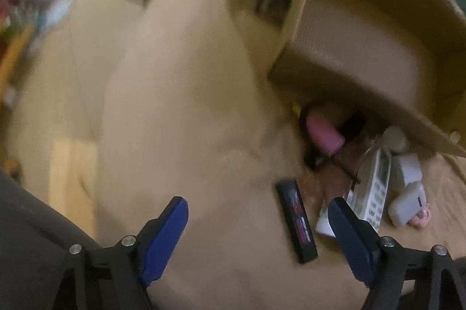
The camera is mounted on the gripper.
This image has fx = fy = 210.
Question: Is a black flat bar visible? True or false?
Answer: True.

